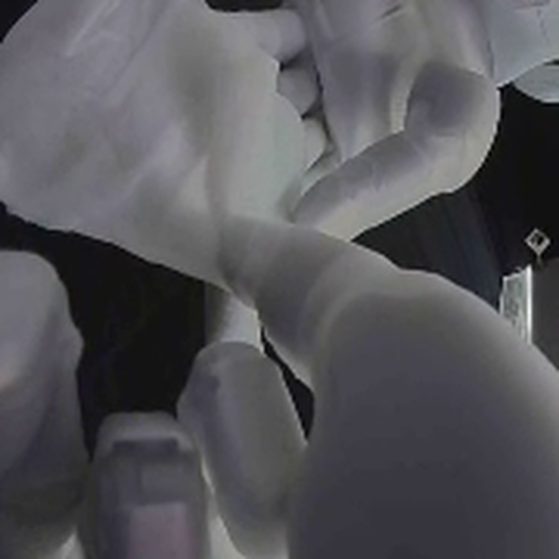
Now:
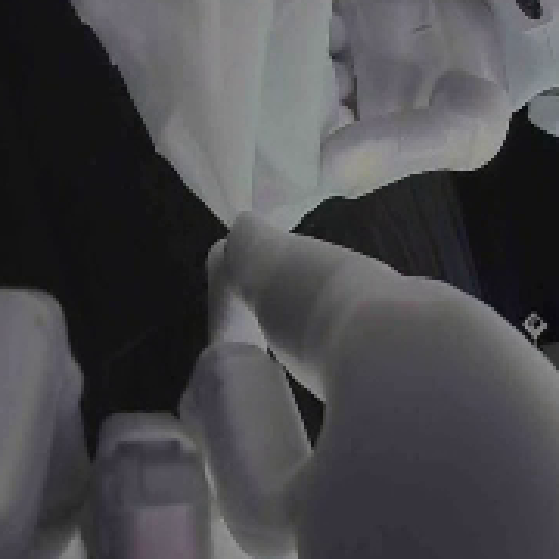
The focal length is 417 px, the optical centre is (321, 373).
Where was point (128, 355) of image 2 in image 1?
[127, 345]
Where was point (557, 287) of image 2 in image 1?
[558, 203]
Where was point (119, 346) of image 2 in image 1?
[116, 338]
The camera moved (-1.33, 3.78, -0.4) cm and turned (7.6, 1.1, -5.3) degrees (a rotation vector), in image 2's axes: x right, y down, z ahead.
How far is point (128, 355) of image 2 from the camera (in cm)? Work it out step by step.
In image 1: (127, 345)
Lens distortion: too large to triangulate
Depth by eye ≈ 58.3 cm
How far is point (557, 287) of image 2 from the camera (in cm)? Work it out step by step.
In image 1: (558, 203)
Lens distortion: too large to triangulate
Depth by eye ≈ 245.9 cm
